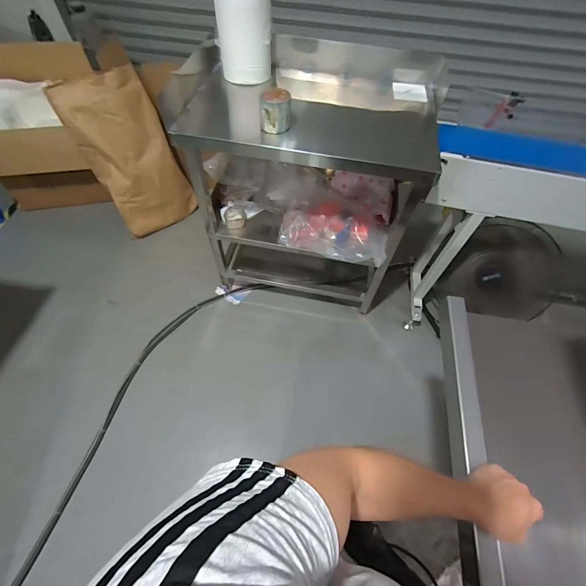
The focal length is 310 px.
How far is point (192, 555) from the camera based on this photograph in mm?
132

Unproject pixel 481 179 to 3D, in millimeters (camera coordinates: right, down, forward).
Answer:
(574, -346, 949)

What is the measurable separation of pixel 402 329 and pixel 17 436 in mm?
1699

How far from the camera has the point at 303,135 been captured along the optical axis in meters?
2.43

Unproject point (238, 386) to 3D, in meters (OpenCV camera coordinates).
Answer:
(-0.259, 0.446, 1.480)

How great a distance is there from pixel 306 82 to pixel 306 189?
1.292ft

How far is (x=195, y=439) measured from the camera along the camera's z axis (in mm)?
1374

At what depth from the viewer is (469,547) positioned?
0.42 meters

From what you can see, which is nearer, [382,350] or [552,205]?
[552,205]

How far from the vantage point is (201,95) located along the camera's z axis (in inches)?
42.63

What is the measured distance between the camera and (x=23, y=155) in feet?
5.49

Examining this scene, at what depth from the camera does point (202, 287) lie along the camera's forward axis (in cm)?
165.6

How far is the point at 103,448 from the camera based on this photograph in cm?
124.6

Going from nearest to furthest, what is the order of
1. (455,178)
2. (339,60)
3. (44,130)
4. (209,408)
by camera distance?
1. (455,178)
2. (339,60)
3. (209,408)
4. (44,130)

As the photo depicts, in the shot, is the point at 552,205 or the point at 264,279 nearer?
the point at 552,205

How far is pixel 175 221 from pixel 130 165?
369 millimetres

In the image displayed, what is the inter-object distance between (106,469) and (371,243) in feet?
4.49

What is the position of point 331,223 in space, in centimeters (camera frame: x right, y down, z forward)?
(15.7, -28.2, 126.2)

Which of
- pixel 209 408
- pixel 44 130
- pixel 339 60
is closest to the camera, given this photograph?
pixel 339 60

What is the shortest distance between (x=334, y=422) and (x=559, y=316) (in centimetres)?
121.4

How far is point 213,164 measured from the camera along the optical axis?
1321mm

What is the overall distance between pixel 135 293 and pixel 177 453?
77.1cm

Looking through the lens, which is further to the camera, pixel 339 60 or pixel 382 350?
pixel 382 350
